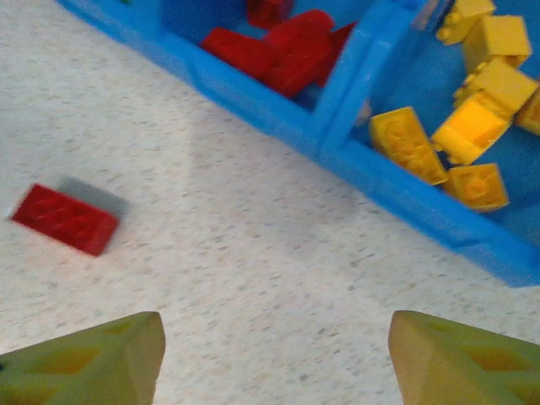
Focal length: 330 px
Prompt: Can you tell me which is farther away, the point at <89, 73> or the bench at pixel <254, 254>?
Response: The point at <89, 73> is deeper.

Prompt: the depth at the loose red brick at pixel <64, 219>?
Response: 23.1 cm or so.

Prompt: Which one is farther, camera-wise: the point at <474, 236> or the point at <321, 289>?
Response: My answer is the point at <321, 289>.

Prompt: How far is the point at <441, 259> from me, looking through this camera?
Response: 24.1 cm from the camera.

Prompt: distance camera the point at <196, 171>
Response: I'd say 26.5 cm.

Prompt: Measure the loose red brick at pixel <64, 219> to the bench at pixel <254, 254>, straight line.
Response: 13.6 cm or so.

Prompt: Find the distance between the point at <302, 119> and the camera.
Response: Looks like 21.4 cm.

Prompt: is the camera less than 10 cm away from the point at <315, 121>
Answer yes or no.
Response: no

